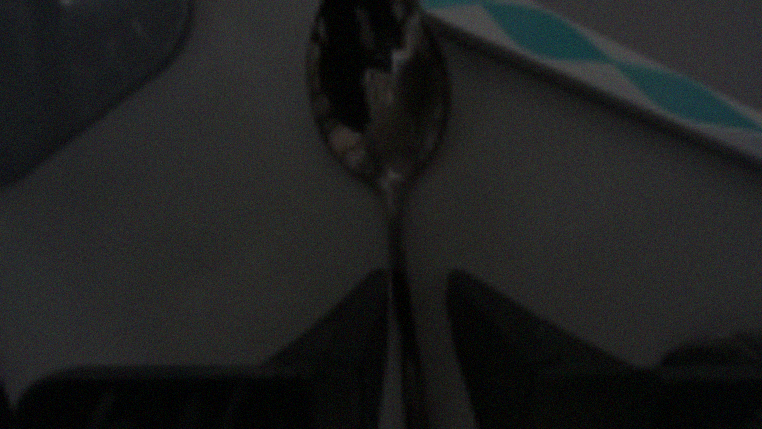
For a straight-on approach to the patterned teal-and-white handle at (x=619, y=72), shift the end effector 45 millimeters to the right and 57 millimeters up.
